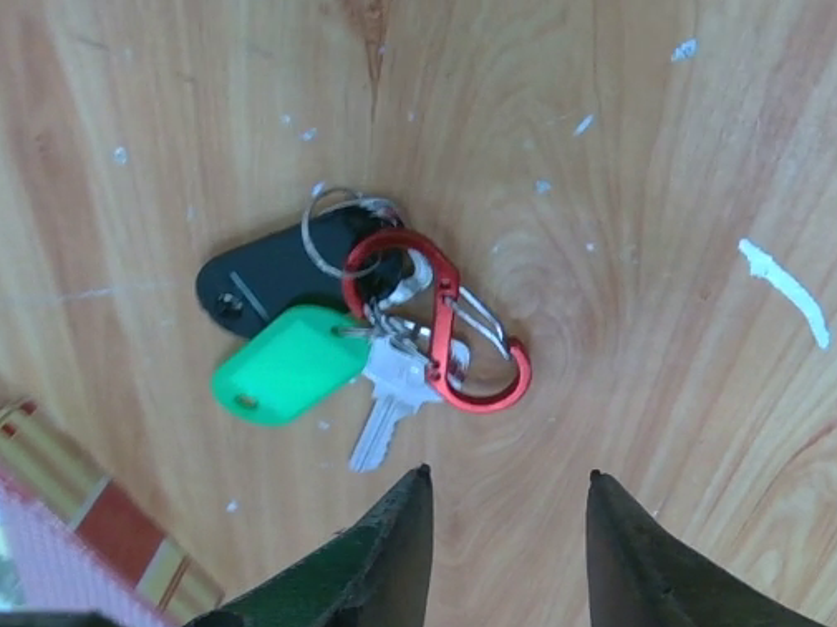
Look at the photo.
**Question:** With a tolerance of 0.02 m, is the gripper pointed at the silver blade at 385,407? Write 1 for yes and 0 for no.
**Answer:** 0

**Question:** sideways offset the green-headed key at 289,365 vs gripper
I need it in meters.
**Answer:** left: 0.051

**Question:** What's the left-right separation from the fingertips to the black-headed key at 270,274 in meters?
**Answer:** left: 0.052

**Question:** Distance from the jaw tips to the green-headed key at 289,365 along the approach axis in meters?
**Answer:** 0.029

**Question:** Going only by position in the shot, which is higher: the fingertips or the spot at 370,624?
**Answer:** the fingertips

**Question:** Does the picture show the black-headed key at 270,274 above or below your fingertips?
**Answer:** above

